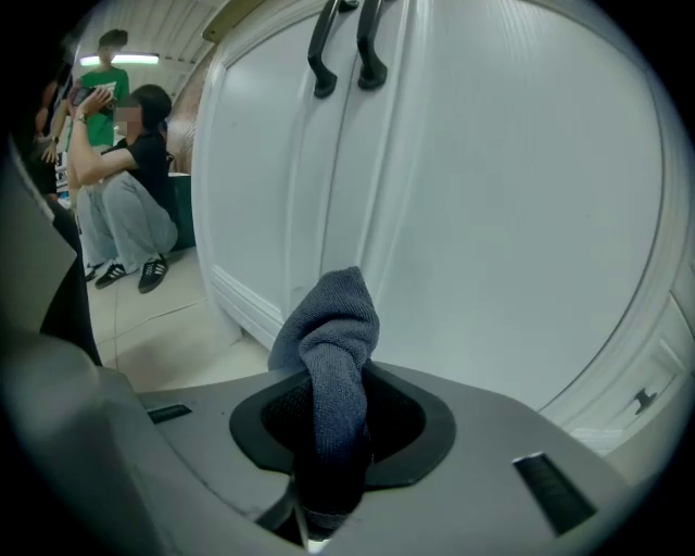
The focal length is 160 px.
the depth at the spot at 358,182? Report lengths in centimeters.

9.4

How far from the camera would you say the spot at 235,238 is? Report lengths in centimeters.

18.5

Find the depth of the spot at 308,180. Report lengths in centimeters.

11.2

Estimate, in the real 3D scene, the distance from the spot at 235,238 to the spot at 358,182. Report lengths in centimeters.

17.6

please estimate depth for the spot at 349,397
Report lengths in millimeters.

78

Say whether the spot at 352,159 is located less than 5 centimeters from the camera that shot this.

nope

